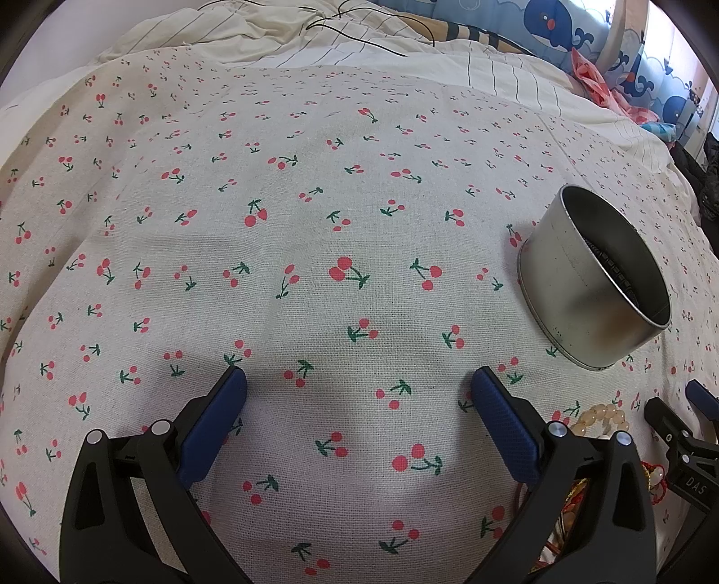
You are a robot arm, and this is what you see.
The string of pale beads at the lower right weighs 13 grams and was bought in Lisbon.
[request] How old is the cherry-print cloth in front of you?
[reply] I can't tell how old the cherry-print cloth is from what I see.
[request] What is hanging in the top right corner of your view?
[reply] It looks like a blue curtain with whales on it.
[request] Camera distance of the round silver tin at column 584, row 287? Report lengths in inches. Reply in plain English.
[reply] 3.5 in or so.
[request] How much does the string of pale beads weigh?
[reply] The string of pale beads weighs 13 grams.
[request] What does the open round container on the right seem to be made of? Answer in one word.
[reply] Metal
